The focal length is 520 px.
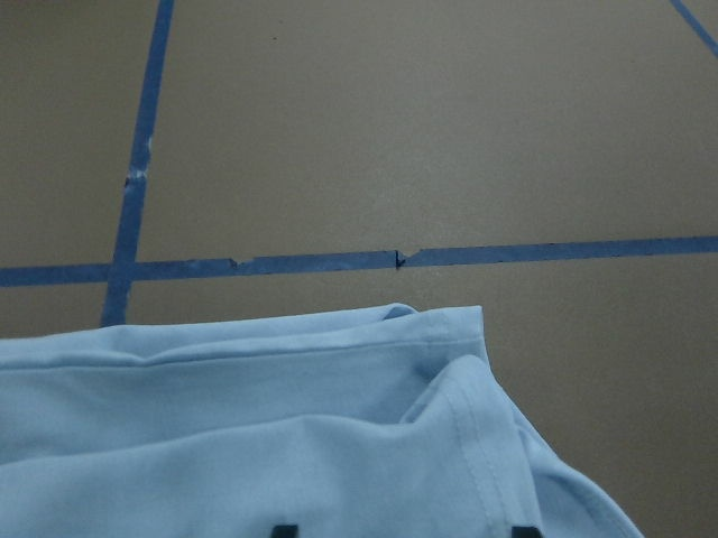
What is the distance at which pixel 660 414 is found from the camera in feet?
0.699

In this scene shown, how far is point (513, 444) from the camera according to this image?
0.604 ft

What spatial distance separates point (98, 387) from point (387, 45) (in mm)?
282

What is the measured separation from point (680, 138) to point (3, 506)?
38.3 cm

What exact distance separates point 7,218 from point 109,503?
5.96 inches

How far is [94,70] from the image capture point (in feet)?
1.030

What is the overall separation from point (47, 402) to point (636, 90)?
1.235ft

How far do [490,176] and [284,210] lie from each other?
116 mm

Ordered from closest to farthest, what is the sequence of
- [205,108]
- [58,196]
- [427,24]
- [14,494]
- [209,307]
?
[14,494] < [209,307] < [58,196] < [205,108] < [427,24]

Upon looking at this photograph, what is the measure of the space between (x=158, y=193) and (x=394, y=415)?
161mm

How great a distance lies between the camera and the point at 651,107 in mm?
337

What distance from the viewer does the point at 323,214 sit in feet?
0.857

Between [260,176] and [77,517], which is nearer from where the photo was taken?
[77,517]

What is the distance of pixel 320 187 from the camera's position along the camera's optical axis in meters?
0.272

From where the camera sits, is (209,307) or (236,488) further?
(209,307)

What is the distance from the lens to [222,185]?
26.7 centimetres

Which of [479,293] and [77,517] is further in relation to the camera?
[479,293]

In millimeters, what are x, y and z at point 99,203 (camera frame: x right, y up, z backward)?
(-128, 31, -254)

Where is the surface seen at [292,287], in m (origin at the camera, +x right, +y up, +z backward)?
(-0.031, -0.009, -0.234)

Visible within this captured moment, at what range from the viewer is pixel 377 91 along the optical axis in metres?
0.324

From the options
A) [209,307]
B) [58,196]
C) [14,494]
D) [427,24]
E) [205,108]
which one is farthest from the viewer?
[427,24]

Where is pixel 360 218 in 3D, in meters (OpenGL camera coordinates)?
(0.000, 0.025, -0.262)

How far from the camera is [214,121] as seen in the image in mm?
296
